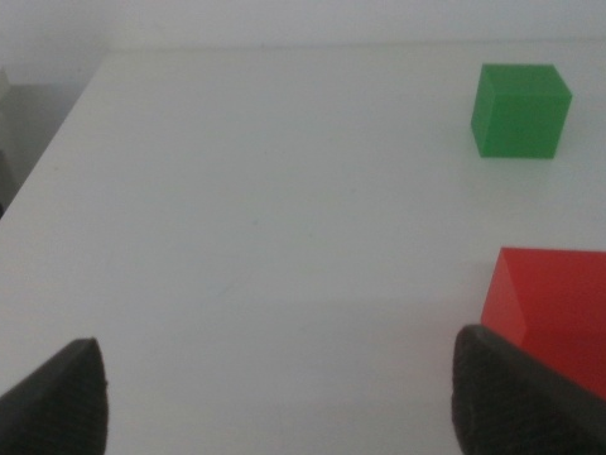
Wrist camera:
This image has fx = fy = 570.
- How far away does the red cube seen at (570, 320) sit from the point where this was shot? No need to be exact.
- roughly 9 inches
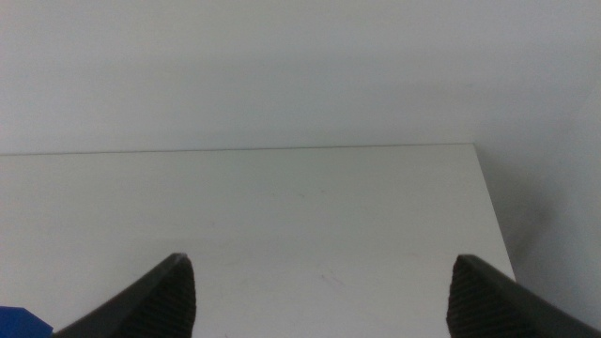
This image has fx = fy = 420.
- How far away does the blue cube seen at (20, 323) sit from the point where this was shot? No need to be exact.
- roughly 15 inches
